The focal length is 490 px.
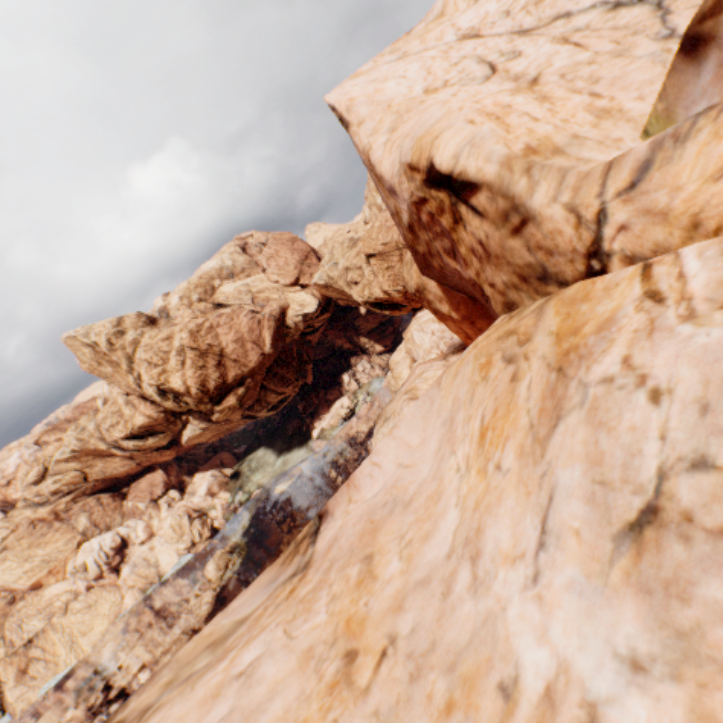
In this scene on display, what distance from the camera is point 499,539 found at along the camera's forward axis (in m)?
6.14

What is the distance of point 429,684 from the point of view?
563 centimetres

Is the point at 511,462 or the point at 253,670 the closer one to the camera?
the point at 511,462

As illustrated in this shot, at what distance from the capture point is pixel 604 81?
10.5 m

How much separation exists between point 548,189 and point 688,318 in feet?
11.3

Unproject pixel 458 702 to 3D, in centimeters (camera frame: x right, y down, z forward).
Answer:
(103, 349, 526)

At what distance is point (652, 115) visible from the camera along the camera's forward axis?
26.4ft

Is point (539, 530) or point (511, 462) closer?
point (539, 530)

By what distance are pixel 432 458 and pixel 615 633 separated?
15.4 ft

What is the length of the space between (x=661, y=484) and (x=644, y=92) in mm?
9163

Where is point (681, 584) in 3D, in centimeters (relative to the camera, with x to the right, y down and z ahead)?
(262, 180, 396)

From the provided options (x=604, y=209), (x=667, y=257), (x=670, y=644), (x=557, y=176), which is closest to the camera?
(x=670, y=644)

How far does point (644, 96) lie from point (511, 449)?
8227mm

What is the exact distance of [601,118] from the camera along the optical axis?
9191 millimetres

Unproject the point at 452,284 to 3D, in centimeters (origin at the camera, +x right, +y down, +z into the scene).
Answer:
(264, -223, 1364)

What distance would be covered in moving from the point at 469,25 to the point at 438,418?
13.5 m

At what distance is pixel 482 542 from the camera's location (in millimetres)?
6373

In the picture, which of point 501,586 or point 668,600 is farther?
point 501,586

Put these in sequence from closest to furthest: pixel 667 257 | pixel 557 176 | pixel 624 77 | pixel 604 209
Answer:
pixel 667 257 < pixel 604 209 < pixel 557 176 < pixel 624 77

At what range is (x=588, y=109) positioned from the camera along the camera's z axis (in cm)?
965

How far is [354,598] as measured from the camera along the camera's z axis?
7465mm

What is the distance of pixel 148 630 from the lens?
263 feet

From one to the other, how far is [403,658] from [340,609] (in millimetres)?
1586
